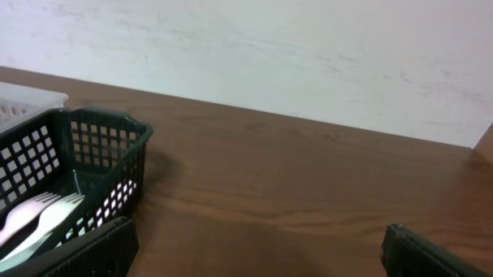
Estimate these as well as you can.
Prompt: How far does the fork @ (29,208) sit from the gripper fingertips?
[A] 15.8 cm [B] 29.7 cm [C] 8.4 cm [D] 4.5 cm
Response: B

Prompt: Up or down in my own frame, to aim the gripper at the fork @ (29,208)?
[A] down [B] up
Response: A

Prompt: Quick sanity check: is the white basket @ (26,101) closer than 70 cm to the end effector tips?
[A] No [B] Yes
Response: B

